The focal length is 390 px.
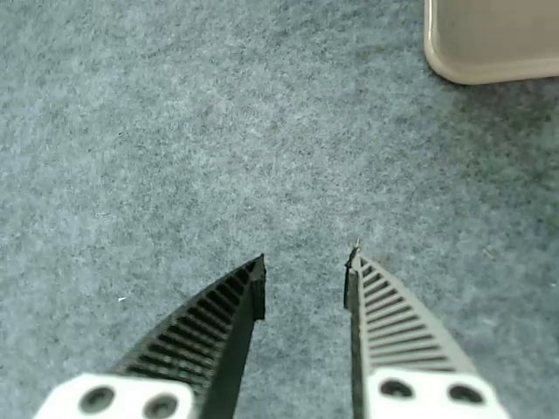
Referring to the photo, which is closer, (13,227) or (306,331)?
(306,331)

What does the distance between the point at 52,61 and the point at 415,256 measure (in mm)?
215

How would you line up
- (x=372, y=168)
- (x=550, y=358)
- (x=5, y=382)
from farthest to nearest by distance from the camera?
(x=5, y=382), (x=372, y=168), (x=550, y=358)

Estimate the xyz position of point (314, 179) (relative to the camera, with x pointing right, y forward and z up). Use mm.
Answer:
(14, 154, 12)

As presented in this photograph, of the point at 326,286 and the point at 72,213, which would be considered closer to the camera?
the point at 326,286

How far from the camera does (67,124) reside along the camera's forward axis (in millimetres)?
206

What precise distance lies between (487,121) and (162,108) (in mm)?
138

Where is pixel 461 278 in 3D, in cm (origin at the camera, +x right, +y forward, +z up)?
(6.0, 13.0, -2.3)

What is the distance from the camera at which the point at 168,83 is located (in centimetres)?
18.9

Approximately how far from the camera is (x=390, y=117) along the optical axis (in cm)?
15.0

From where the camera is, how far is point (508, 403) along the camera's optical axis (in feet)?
0.388

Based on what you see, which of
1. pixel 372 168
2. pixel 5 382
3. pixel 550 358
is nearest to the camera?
pixel 550 358

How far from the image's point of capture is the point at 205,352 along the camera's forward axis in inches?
3.55

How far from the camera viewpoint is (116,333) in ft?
0.555

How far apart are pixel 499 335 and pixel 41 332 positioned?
188mm

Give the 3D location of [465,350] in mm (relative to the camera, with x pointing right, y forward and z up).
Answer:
(59, 125, -44)

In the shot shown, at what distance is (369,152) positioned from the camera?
0.150 m

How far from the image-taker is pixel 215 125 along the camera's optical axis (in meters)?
0.175

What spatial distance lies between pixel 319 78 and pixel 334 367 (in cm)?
11.2

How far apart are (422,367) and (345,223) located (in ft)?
0.238

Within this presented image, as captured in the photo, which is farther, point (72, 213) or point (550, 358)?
point (72, 213)

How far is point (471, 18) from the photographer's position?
0.117 metres

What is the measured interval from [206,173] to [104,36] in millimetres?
106
